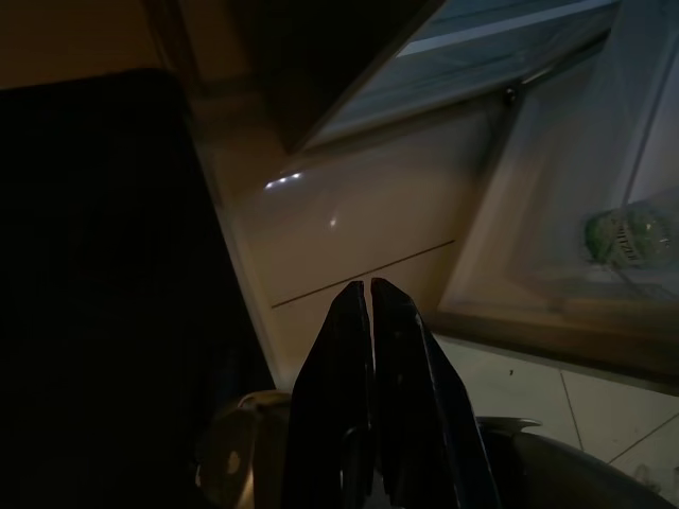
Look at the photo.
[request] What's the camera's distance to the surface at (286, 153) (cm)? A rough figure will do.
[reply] ~73 centimeters.
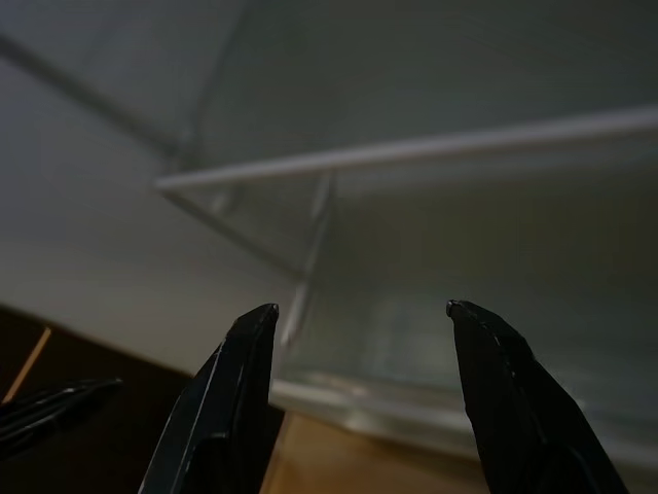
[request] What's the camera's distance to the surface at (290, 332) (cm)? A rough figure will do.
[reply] ~48 centimeters.
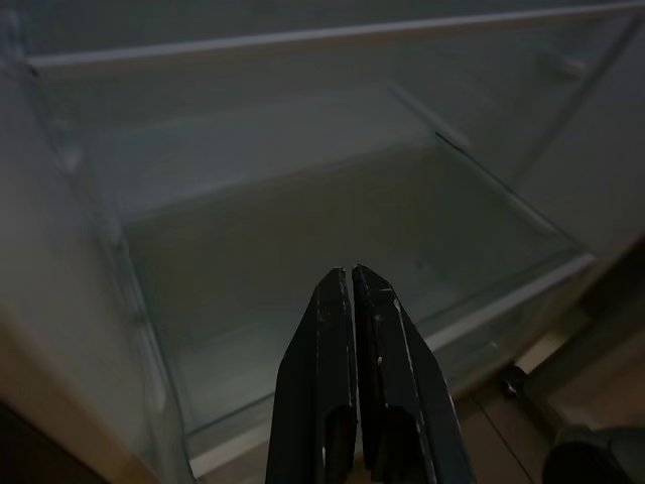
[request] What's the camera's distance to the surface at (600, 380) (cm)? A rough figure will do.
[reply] ~52 centimeters.
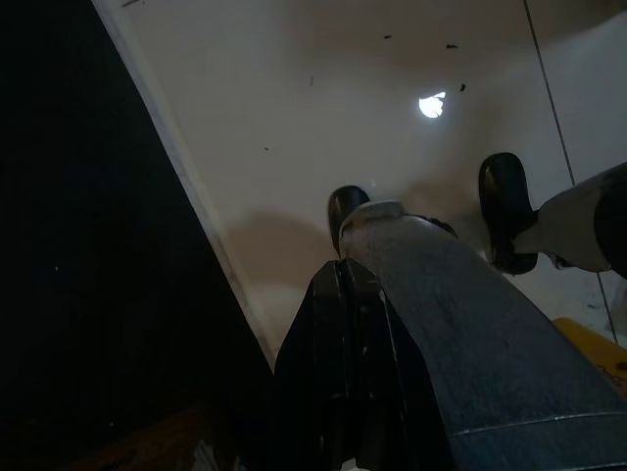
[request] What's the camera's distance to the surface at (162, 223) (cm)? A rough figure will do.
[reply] ~62 centimeters.
